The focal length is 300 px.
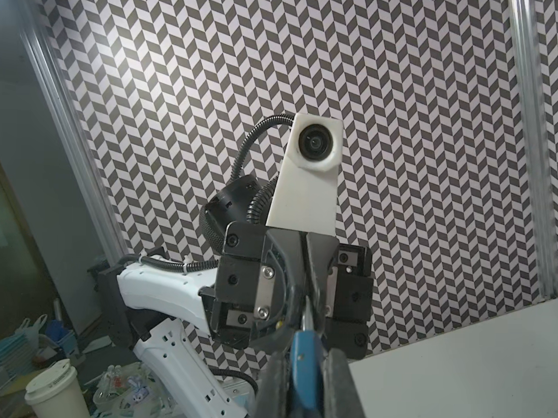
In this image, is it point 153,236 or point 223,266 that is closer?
point 223,266

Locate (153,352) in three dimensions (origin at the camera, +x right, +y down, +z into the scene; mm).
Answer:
(-179, 195, 437)

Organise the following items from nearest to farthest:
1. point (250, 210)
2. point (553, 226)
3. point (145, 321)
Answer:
1. point (250, 210)
2. point (145, 321)
3. point (553, 226)

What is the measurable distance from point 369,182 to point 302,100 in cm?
23.4

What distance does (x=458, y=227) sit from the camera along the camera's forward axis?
0.696 m

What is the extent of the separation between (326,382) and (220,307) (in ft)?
0.400

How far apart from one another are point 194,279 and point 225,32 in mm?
503

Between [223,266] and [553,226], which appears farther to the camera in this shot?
[553,226]

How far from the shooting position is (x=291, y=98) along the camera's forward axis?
645 millimetres

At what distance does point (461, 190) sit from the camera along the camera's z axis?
678 millimetres

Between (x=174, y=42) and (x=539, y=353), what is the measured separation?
0.955 m

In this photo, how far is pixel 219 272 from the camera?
0.190 meters

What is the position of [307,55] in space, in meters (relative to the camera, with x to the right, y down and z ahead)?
(0.067, -0.313, 0.627)

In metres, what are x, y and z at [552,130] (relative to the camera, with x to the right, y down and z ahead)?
(0.610, -0.167, 0.607)

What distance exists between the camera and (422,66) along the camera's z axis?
627 mm

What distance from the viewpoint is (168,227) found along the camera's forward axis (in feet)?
2.299

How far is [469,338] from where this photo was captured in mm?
645

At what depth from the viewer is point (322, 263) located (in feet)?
0.478

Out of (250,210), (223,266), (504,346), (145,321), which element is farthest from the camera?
(504,346)

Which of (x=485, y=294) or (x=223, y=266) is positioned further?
(x=485, y=294)

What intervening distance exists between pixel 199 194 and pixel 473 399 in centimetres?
66.4

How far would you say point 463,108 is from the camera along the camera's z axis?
64.2 cm

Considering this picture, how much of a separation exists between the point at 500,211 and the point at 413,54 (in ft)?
1.354
